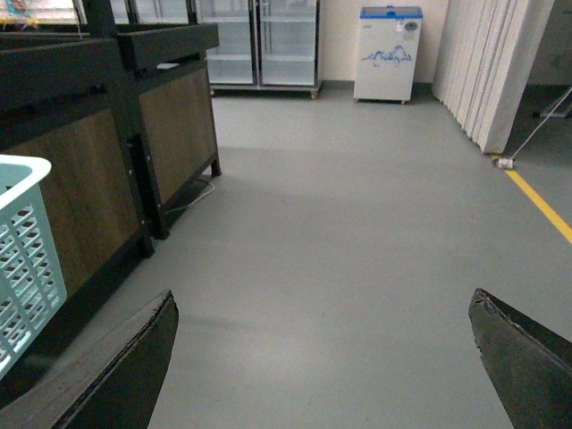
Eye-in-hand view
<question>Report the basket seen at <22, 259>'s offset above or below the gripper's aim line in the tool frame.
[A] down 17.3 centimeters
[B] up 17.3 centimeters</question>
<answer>A</answer>
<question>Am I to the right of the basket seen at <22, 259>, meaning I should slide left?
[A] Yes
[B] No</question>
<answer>A</answer>
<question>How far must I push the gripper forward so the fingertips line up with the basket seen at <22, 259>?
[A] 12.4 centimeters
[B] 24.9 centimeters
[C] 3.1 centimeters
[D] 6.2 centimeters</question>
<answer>B</answer>
